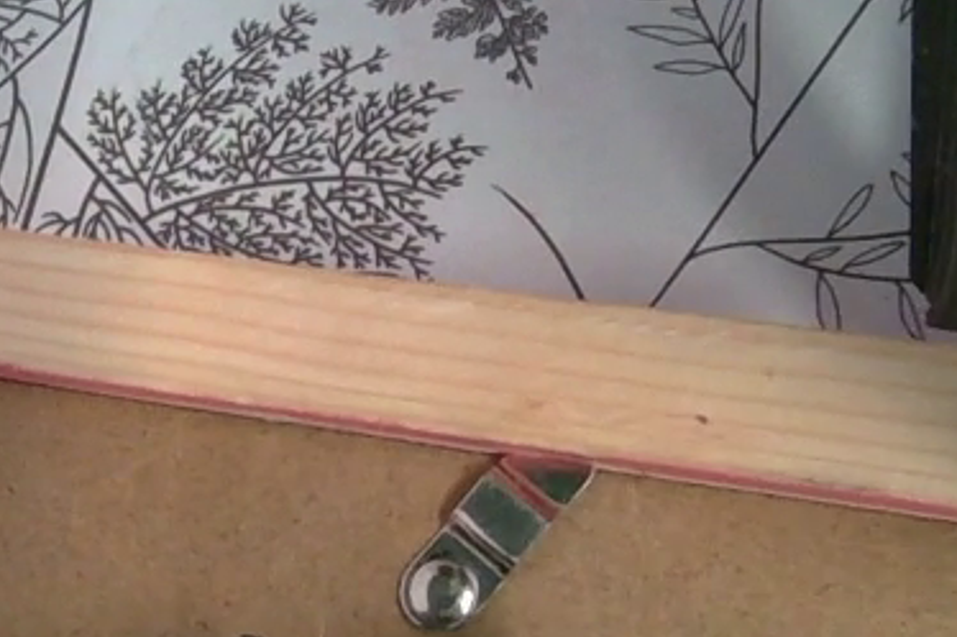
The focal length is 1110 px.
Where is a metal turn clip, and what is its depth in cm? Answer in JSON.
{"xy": [505, 512], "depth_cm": 10.3}
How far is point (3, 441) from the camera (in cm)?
11.5
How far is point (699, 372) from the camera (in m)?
0.099
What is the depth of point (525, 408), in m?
0.100
